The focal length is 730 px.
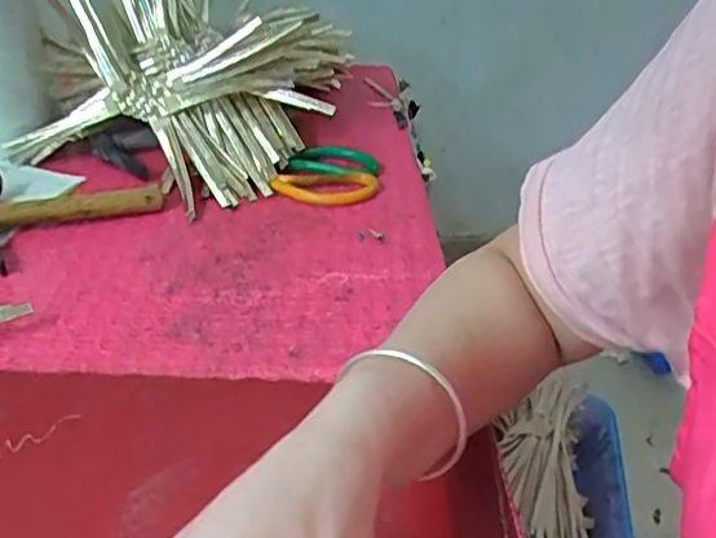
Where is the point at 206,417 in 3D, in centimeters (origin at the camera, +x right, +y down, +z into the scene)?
(-8.4, 8.2, 40.8)

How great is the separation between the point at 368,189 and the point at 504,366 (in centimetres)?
34.7

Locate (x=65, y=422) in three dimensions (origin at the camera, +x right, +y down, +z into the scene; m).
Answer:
(-0.160, 0.084, 0.401)

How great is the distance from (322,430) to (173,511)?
16.2 cm

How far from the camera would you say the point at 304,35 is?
2.311ft

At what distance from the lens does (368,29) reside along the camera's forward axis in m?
1.019

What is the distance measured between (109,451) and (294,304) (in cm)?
18.2

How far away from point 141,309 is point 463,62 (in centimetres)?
117.6

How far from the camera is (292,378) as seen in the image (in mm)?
452

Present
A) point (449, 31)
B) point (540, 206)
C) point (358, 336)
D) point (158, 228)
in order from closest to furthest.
1. point (540, 206)
2. point (358, 336)
3. point (158, 228)
4. point (449, 31)

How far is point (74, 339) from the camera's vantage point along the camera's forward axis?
0.496m

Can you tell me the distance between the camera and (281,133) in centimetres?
68.5

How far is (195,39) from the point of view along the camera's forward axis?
2.280 feet

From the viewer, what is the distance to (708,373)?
0.264 meters

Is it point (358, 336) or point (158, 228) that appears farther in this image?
point (158, 228)

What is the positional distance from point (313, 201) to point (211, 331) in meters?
0.195

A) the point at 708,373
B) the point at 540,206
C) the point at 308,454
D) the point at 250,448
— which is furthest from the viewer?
the point at 250,448

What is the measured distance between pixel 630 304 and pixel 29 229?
1.567ft

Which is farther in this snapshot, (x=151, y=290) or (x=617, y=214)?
(x=151, y=290)

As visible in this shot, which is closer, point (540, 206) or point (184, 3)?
point (540, 206)

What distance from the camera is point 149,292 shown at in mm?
537

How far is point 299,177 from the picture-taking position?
68.5 centimetres

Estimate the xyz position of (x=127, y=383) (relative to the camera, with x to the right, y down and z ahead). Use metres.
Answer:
(-0.135, 0.067, 0.431)
